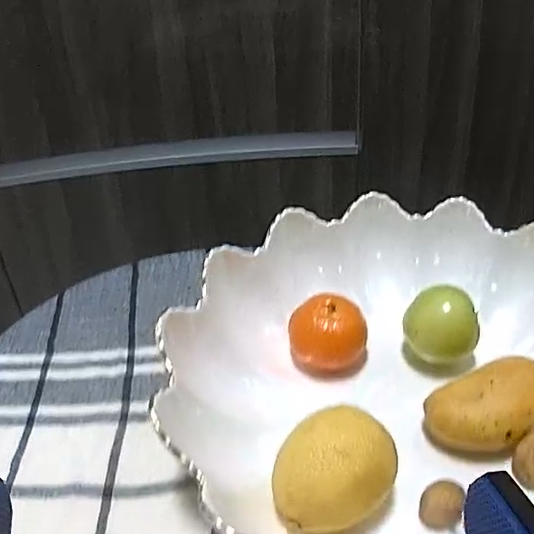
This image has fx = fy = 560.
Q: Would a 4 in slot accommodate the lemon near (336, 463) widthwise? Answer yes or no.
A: yes
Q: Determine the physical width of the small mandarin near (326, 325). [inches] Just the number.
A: 1.8
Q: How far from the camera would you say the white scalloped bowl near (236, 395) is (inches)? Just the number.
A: 12.3
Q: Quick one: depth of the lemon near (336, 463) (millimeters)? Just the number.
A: 231
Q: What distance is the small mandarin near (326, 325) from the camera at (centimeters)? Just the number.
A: 31.9
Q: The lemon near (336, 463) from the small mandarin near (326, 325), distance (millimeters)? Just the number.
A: 106
